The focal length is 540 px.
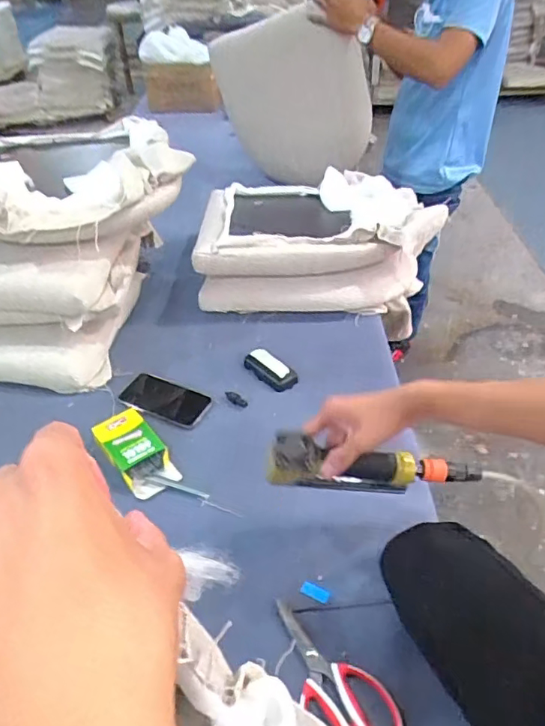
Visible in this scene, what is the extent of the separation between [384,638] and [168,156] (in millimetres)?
891

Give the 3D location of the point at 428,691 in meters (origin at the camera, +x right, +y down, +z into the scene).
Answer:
(0.170, 0.360, 0.588)

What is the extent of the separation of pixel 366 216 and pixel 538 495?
0.96 meters

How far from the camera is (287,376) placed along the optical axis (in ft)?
3.18

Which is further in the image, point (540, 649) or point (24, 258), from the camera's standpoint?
point (24, 258)

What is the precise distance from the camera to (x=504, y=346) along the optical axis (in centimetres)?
211.5

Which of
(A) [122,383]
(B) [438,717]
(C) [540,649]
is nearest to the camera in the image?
(C) [540,649]

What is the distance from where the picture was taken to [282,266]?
1075 millimetres

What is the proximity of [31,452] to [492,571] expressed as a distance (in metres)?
0.52

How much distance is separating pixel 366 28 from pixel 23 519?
1.44 meters

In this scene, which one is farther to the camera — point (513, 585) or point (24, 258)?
point (24, 258)

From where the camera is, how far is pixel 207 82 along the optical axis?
2333mm

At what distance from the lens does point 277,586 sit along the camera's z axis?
0.69 m

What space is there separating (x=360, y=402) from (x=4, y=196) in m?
0.73

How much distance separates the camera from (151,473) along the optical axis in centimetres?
82.3

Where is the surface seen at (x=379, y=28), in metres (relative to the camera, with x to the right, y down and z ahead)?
(0.247, -0.769, 1.254)

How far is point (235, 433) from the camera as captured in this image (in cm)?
90.8

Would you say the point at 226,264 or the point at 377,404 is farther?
the point at 226,264

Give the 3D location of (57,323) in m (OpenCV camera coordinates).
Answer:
(-0.397, -0.073, 0.996)

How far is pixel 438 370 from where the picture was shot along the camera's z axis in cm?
216.9

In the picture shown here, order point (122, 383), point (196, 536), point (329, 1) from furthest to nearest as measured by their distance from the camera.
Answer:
point (329, 1)
point (122, 383)
point (196, 536)

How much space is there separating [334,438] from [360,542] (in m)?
0.21

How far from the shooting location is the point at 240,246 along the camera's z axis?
1062mm
